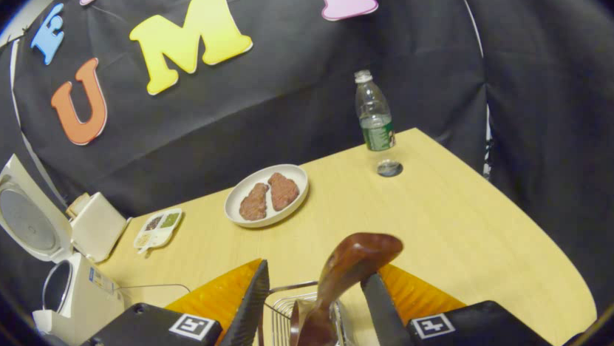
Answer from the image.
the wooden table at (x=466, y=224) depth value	28.0 cm
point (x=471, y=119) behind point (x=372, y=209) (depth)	32.3 cm
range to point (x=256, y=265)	13.4 cm
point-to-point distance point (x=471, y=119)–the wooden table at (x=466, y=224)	65.2 cm
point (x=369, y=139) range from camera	42.8 cm
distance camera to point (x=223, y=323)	7.3 cm
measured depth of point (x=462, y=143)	76.0 cm
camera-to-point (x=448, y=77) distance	63.0 cm
